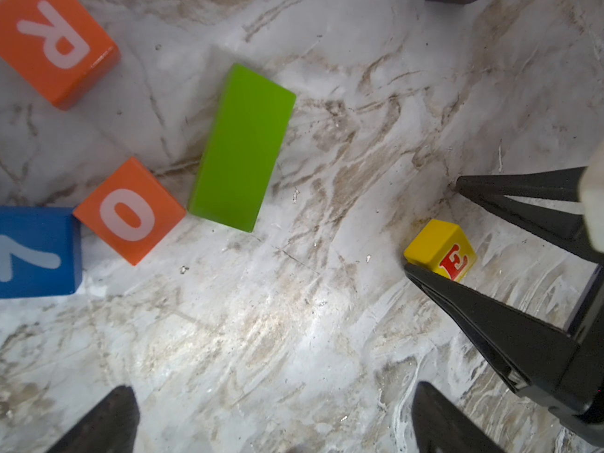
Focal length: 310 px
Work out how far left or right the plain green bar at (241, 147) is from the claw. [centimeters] 1.4 centimeters to the left
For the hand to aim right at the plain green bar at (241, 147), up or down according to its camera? Up
